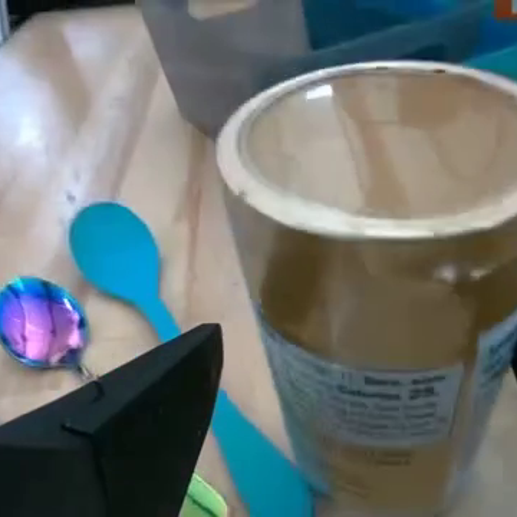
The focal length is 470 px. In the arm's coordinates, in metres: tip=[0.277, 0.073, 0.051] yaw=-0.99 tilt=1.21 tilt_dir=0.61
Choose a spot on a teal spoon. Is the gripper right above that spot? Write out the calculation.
Teal spoon: pixel (148, 293)
Spot straight below the gripper: (372, 455)
Error right in the picture ≈ -0.090 m
Error up in the picture ≈ 0.070 m
Picture right, in the arm's axes = (cos(yaw), sin(yaw)) = (cos(-0.99), sin(-0.99)) = (0.549, -0.836)
Picture up, in the arm's axes = (-sin(yaw), cos(yaw)) = (0.836, 0.549)
Move = error right × picture right + error up × picture up = -0.090 × (0.549, -0.836) + 0.070 × (0.836, 0.549) = (0.009, 0.114) m
Goal = tip + move = (0.277, 0.073) + (0.009, 0.114) = (0.286, 0.187) m
Distance to move = √(0.009² + 0.114²) = 0.114 m
Lined up (within 0.02 m)? 0.114 ≥ 0.02, so no
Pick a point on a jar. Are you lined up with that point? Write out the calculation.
Jar: pixel (394, 273)
Spot straight below the gripper: (372, 455)
Error right in the picture ≈ 0.003 m
Error up in the picture ≈ -0.025 m (measured in the arm's xy plane; from this camera angle, the point appears above the landing spot)
Picture right, in the arm's axes = (cos(yaw), sin(yaw)) = (cos(-0.99), sin(-0.99)) = (0.549, -0.836)
Picture up, in the arm's axes = (-sin(yaw), cos(yaw)) = (0.836, 0.549)
Move = error right × picture right + error up × picture up = 0.003 × (0.549, -0.836) + (-0.025) × (0.836, 0.549) = (-0.019, -0.016) m
Goal = tip + move = (0.277, 0.073) + (-0.019, -0.016) = (0.258, 0.057) m
Distance to move = √((-0.019)² + (-0.016)²) = 0.025 m
Lined up (within 0.02 m)? 0.025 ≥ 0.02, so no
